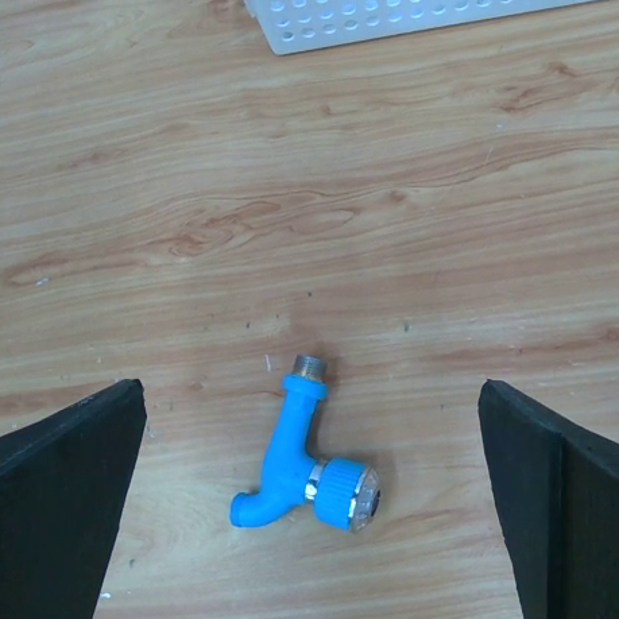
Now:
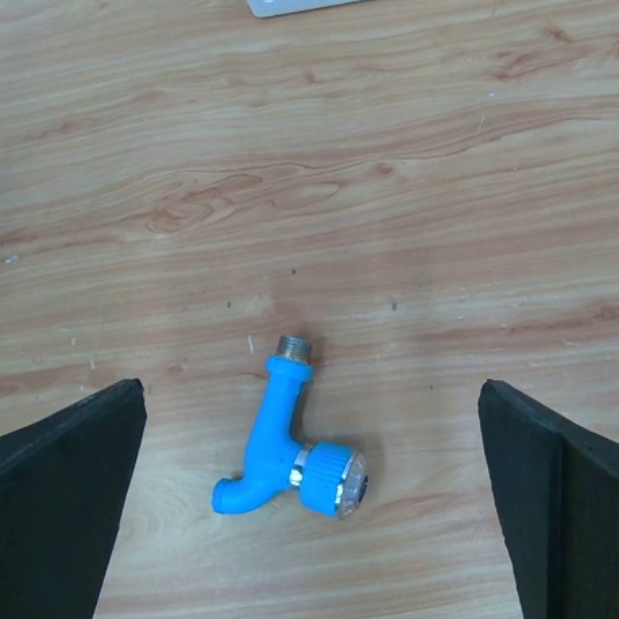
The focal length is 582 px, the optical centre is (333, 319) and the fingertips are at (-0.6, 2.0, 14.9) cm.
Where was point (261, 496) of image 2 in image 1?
[277, 510]
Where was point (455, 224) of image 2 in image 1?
[464, 249]
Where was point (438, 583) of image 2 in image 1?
[449, 597]
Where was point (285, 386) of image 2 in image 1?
[300, 403]
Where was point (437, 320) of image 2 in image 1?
[447, 341]
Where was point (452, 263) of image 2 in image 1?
[461, 286]
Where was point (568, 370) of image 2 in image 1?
[575, 389]
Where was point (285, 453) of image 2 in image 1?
[300, 468]
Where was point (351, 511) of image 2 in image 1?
[364, 525]
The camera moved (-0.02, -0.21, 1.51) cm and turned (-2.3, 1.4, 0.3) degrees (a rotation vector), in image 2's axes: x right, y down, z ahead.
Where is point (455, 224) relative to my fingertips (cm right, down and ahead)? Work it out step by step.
Same point in image 1: (464, 249)
Lens distortion: small
With the camera's turn undone = (464, 249) rotated by (2.3, -1.4, -0.3) degrees = (449, 225)
Disparity in x = 449 - 455 = -6 px, too small to triangulate
Estimated depth ~ 35.6 cm
Right of the camera = (x - centre x) * depth / focal length = (455 - 333) * 35.6 / 582 = 7.5 cm
Down from the camera = (y - centre y) * depth / focal length = (224 - 319) * 35.6 / 582 = -5.8 cm
Offset = (right, down, depth) - fingertips = (7.5, -5.8, 35.6) - (-0.6, 2.0, 14.9) = (8.1, -7.8, 20.7) cm
Between the fingers? no
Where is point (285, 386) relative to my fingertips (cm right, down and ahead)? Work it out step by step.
Same point in image 1: (300, 403)
Lens distortion: small
With the camera's turn undone = (300, 403) rotated by (2.3, -1.4, -0.3) degrees = (286, 380)
Disparity in y = 380 - 386 = -6 px, too small to triangulate
Estimated depth ~ 32.9 cm
Right of the camera = (x - centre x) * depth / focal length = (285 - 333) * 32.9 / 582 = -2.7 cm
Down from the camera = (y - centre y) * depth / focal length = (386 - 319) * 32.9 / 582 = 3.8 cm
Offset = (right, down, depth) - fingertips = (-2.7, 3.8, 32.9) - (-0.6, 2.0, 14.9) = (-2.1, 1.8, 18.0) cm
Between the fingers? no
